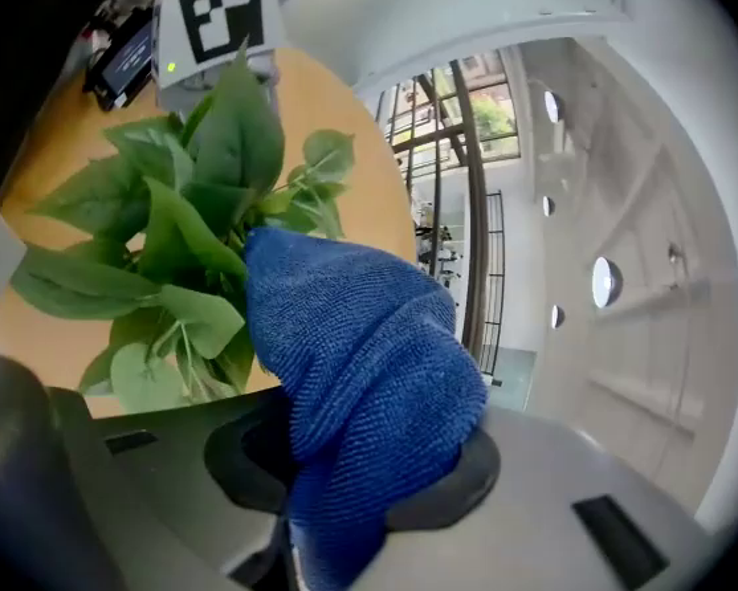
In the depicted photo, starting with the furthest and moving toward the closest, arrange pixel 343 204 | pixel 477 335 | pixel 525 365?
1. pixel 525 365
2. pixel 477 335
3. pixel 343 204

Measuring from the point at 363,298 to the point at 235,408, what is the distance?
0.07 meters

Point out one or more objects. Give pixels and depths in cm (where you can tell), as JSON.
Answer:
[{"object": "cloth", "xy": [366, 367], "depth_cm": 6.5}, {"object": "leaves", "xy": [182, 248]}]

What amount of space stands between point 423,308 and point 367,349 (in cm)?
2.9

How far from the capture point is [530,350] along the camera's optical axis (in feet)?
12.82

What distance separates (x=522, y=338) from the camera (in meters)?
4.06

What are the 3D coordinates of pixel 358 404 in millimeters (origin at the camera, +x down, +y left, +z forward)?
(37, 3, 64)

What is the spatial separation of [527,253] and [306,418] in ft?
18.37

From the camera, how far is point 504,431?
0.06 m

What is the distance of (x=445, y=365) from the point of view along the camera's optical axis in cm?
6.6

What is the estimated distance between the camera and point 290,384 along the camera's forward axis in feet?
0.23

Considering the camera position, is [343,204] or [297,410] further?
[343,204]

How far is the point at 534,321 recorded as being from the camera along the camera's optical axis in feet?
12.85

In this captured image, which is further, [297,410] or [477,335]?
[477,335]

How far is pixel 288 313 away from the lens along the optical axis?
0.08m

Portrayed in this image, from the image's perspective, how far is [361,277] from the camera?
3.16 inches

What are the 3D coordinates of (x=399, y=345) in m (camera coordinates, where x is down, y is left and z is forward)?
(0.017, -0.011, 0.069)
